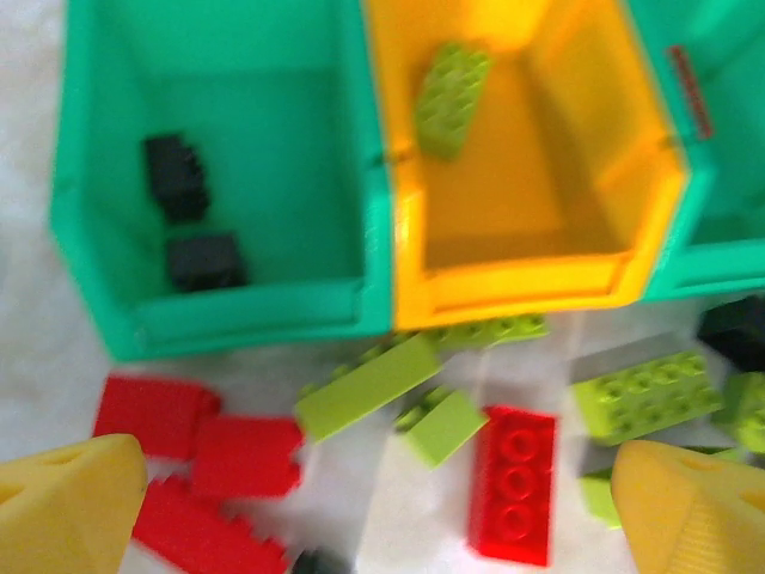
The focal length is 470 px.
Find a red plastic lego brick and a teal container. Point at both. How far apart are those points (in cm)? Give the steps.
Red plastic lego brick: at (510, 501), depth ≈ 20.6 cm
Teal container: at (261, 83), depth ≈ 27.3 cm
Difference in the image plane ≈ 24.9 cm
Depth difference = 27.3 − 20.6 = 6.7 cm
Straight-line distance = √(difference in the image plane² + depth difference²) = √(24.9² + 6.7²) = 25.8 cm
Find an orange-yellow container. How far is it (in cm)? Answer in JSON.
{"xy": [551, 209], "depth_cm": 26.8}
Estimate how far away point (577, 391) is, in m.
0.237
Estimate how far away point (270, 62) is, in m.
0.271
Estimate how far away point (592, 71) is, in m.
0.229
